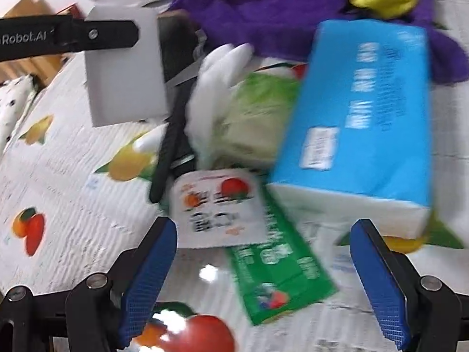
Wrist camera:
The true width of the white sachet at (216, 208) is 6.9 cm.
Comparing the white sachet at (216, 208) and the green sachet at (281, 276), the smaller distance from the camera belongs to the green sachet.
